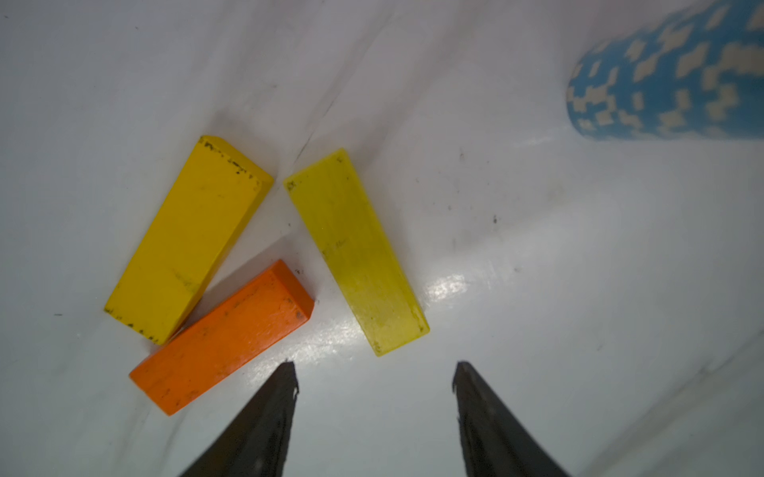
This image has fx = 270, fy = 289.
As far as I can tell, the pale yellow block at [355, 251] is 0.114 m from the camera.
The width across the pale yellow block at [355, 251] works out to 0.028 m.
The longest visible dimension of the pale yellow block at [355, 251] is 0.085 m.
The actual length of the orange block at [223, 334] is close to 0.090 m.
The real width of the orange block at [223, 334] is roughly 0.028 m.
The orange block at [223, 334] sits 0.124 m from the camera.
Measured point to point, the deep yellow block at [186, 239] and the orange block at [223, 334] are 0.044 m apart.
